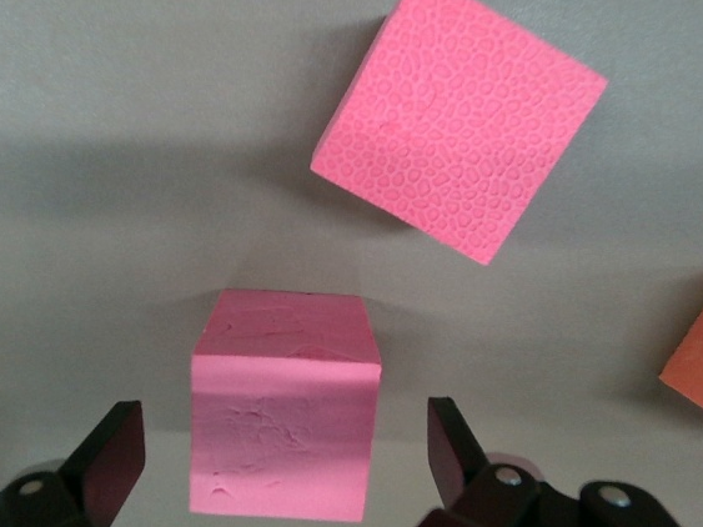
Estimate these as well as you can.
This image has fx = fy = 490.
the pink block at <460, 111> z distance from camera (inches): 5.1
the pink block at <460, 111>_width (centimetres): 5.9
